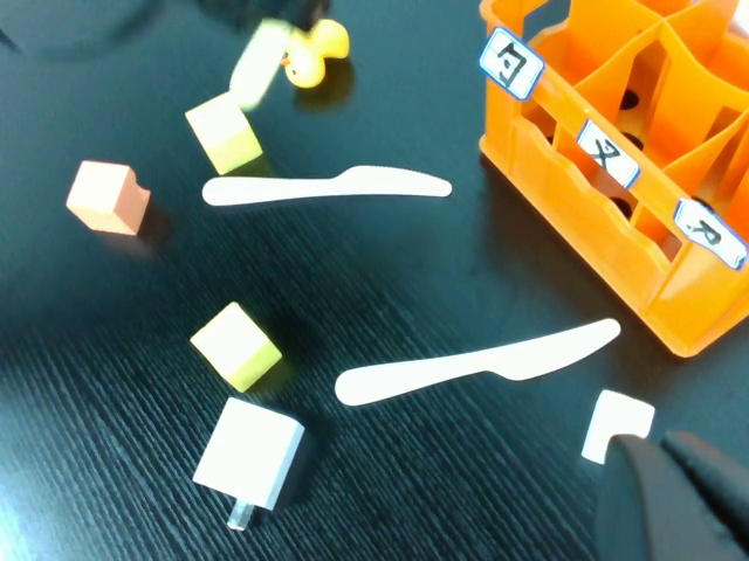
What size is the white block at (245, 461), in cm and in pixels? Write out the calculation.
Real span ≈ 5.1 cm
Edge pixels: (232, 495), (266, 409)
Span in the image = √((266 - 232)² + (495 - 409)²) = 92 px
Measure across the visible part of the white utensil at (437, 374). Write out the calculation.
Real span ≈ 16.7 cm
Edge pixels: (337, 394), (610, 340)
Span in the image = √((610 - 337)² + (394 - 340)²) = 278 px
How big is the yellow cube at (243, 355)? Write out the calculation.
Real span ≈ 4.5 cm
Edge pixels: (212, 320), (261, 375)
Span in the image = √((261 - 212)² + (375 - 320)²) = 74 px
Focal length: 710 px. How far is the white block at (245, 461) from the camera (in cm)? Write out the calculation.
Distance = focal length × real span / span in the image = 710 × 5.1 / 92 = 39.4 cm
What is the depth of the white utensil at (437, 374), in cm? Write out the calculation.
Distance = focal length × real span / span in the image = 710 × 16.7 / 278 = 42.7 cm
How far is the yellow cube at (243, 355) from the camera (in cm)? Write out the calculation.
Distance = focal length × real span / span in the image = 710 × 4.5 / 74 = 43.2 cm
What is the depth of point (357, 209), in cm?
48.3
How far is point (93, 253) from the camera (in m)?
0.493
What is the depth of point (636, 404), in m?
0.387
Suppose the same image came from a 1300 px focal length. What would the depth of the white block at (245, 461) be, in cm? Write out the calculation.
Distance = focal length × real span / span in the image = 1300 × 5.1 / 92 = 72.1 cm
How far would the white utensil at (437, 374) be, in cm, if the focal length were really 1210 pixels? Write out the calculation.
Distance = focal length × real span / span in the image = 1210 × 16.7 / 278 = 72.7 cm
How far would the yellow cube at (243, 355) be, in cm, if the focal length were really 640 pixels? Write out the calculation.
Distance = focal length × real span / span in the image = 640 × 4.5 / 74 = 38.9 cm
